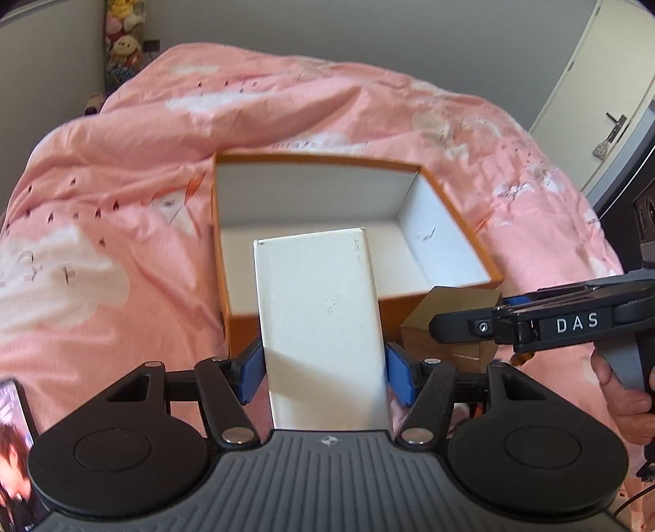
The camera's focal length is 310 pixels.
quick check: the point at (483, 142) or the point at (477, 120) closer to cam?
(1) the point at (483, 142) (2) the point at (477, 120)
Answer: 1
Can you tell how far the point at (211, 282) is from the camera?
(1) 0.82 m (2) 1.28 m (3) 0.52 m (4) 0.33 m
Answer: 4
How far from the camera would you say the point at (307, 303) is?
(1) 0.07 m (2) 0.13 m
Answer: 2
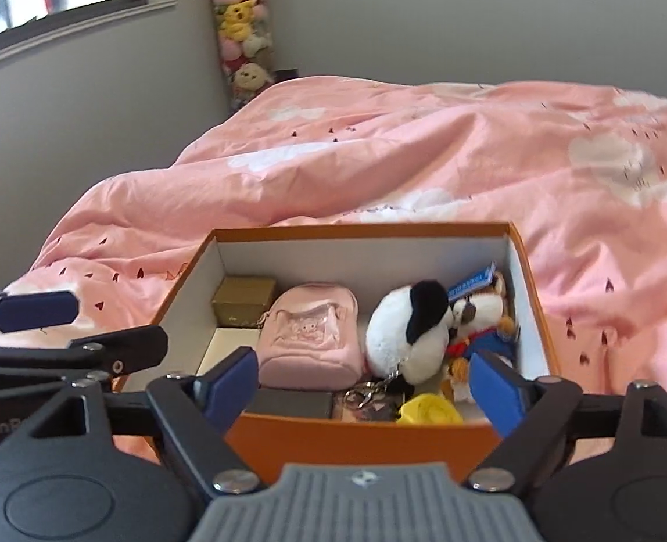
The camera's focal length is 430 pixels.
quick check: the point at (141, 96) or the point at (191, 245) closer to cam?
(1) the point at (141, 96) (2) the point at (191, 245)
Answer: 2
Can you tell how far the point at (623, 173) is from the camera?
(1) 0.53 m (2) 0.81 m (3) 0.35 m
Answer: 1
How far from the camera would you say the point at (585, 52) is?
(1) 5.99 m (2) 1.51 m (3) 3.79 m (4) 2.39 m
Answer: 2
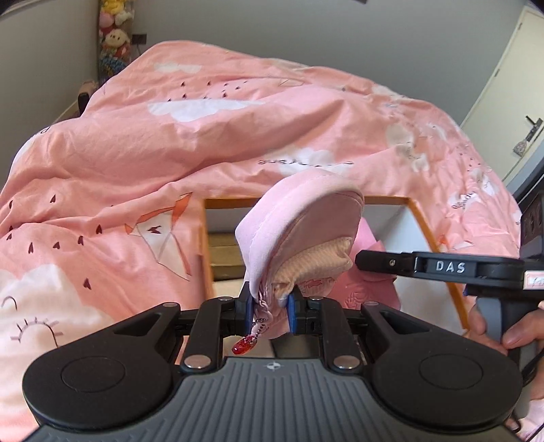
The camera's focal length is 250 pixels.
quick check: the point at (85, 84) or the point at (124, 176) closer to cam?
(1) the point at (85, 84) (2) the point at (124, 176)
Answer: 2
Can you tell how far the point at (471, 148) is from the camera?
(1) 0.65 m (2) 0.43 m (3) 0.99 m (4) 0.28 m
Answer: 3
How far from the camera would you say the point at (183, 93) is?
(1) 0.26 m (2) 0.52 m
Answer: 2
